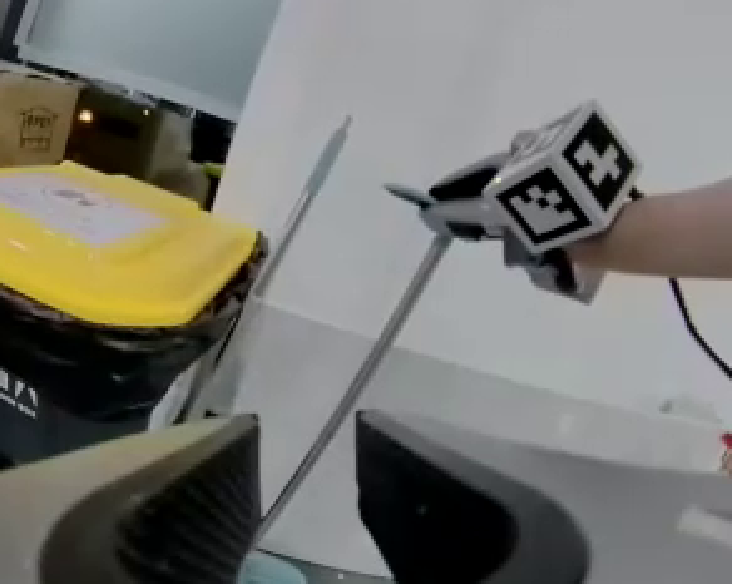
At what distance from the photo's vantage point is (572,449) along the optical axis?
59.8 cm

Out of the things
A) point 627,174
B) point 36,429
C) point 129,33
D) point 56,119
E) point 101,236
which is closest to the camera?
point 627,174

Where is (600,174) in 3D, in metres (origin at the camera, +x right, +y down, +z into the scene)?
(0.157, -0.073, 0.227)

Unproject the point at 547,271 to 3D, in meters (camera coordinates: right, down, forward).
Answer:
(0.157, -0.014, 0.318)

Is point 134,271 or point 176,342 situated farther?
point 176,342

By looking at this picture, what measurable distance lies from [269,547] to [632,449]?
0.681 metres

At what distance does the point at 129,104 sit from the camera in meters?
0.993

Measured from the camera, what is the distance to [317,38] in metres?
0.542

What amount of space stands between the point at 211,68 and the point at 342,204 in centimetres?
60.0

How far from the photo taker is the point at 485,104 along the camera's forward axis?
0.616 meters

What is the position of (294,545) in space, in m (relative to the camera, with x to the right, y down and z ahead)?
(-0.118, 0.480, 0.648)

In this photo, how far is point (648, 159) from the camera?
2.209 ft

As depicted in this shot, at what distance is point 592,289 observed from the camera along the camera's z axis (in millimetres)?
323

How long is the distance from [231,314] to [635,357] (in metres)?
0.894

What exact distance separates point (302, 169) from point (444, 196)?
30.9 cm

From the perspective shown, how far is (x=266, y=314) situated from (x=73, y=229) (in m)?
0.258

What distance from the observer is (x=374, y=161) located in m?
0.631

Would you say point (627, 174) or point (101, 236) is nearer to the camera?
point (627, 174)

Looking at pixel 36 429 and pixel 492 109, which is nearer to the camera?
pixel 36 429

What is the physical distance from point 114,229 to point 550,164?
1.307ft

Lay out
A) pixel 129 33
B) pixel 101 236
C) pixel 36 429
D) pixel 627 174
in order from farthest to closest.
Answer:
pixel 129 33 > pixel 36 429 > pixel 101 236 > pixel 627 174

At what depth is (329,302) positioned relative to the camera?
0.710 meters

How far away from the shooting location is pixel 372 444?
103 millimetres
